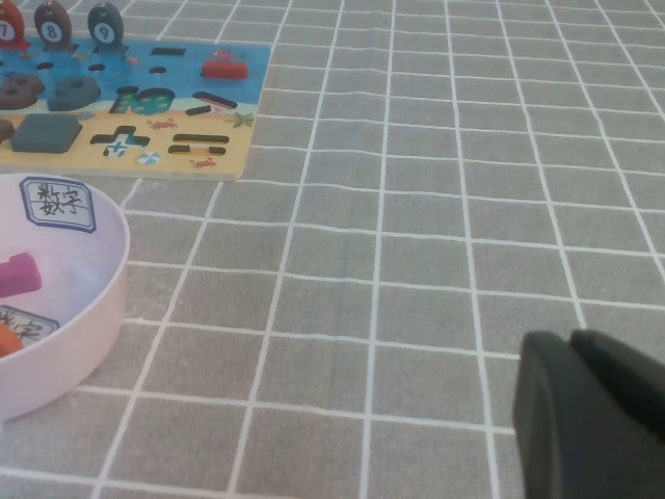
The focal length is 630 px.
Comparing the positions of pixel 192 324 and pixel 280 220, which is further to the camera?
pixel 280 220

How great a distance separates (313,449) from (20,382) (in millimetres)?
112

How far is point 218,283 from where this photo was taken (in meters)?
0.313

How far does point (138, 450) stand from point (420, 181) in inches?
8.81

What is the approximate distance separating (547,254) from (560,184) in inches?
2.66

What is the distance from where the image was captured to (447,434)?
0.825 ft

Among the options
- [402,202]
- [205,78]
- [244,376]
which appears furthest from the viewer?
[205,78]

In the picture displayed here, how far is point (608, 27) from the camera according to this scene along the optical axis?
0.559 m

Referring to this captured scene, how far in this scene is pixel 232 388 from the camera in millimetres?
266

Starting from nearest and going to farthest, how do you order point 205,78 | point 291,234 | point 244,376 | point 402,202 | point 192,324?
point 244,376 → point 192,324 → point 291,234 → point 402,202 → point 205,78

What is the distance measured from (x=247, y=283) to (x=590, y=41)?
0.396 meters

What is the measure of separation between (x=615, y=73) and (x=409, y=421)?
369 mm

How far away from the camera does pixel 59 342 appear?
0.758 feet

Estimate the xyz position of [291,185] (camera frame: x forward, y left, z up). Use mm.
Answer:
(377, 20, 43)

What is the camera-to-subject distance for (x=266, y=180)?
38.0cm

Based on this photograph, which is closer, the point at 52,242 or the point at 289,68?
the point at 52,242

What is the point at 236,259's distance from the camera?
327mm

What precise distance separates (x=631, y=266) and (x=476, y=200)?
0.089 metres

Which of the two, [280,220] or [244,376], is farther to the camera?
[280,220]

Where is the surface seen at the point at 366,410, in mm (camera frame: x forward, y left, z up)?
(259, -17, -63)

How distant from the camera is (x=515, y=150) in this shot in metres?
0.408

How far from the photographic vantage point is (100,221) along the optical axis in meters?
0.296

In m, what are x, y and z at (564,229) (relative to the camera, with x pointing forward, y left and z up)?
(0.348, -0.133, 0.015)
